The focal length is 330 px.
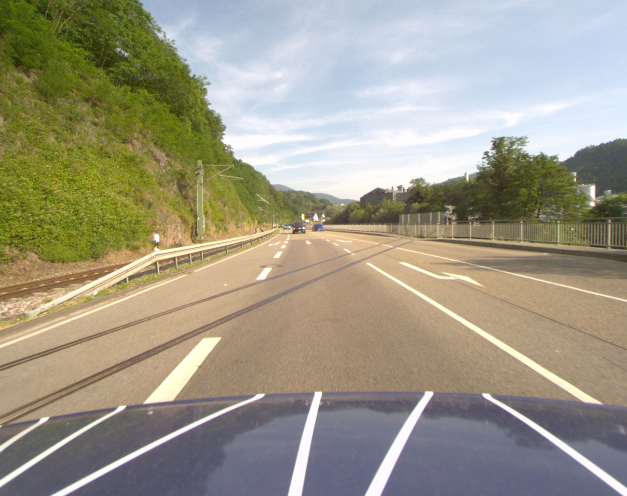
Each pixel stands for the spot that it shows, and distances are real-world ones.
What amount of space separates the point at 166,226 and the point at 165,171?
787 cm

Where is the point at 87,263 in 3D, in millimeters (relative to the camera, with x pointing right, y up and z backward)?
(-10923, -695, -16144)

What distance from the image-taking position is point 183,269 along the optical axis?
1234cm

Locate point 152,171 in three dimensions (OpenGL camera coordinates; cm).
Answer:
(-1402, 675, -2859)

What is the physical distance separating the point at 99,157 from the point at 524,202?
213ft

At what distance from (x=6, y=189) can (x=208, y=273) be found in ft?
33.1

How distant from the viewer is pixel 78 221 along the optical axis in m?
17.0

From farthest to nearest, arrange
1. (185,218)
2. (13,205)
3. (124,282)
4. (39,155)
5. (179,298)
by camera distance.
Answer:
(185,218), (39,155), (13,205), (124,282), (179,298)

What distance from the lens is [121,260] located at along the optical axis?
1850 centimetres

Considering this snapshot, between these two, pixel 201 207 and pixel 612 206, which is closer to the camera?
pixel 201 207

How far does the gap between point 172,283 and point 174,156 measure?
27166 mm

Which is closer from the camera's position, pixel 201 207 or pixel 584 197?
pixel 201 207

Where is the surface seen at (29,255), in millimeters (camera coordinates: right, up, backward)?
(-11575, -273, -13619)

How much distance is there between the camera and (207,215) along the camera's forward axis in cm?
3451

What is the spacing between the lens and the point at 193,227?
103 ft

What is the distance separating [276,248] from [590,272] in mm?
16542

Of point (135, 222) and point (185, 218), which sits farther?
point (185, 218)

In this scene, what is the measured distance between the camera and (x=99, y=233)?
57.7 ft

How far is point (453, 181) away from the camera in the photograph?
2781 inches

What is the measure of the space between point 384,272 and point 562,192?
61.6m

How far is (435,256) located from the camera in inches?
536

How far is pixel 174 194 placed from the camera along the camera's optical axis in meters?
31.0

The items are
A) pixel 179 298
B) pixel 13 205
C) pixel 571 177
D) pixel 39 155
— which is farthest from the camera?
pixel 571 177
